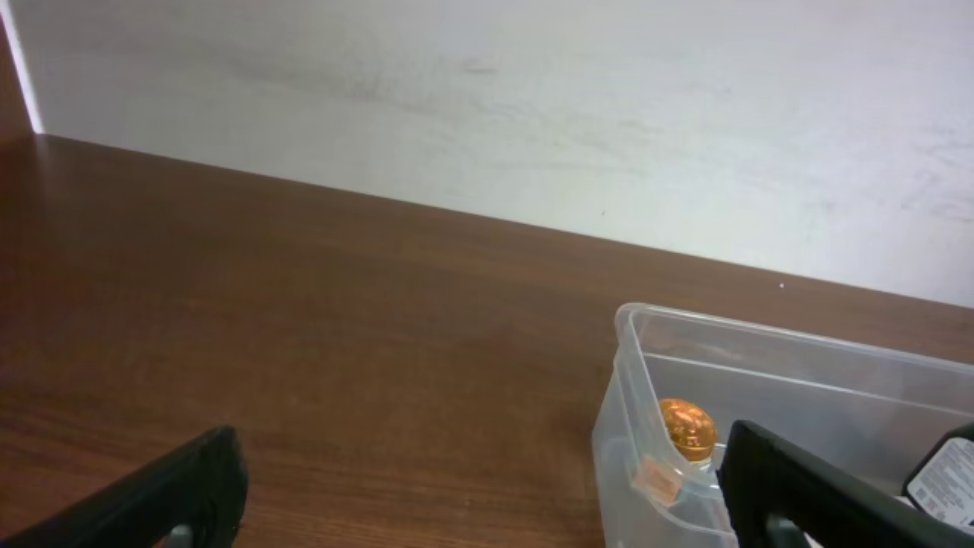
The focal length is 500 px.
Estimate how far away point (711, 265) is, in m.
0.639
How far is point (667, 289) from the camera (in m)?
0.554
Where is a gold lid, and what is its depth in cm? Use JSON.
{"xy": [691, 426], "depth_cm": 28.7}
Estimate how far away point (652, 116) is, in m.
0.576
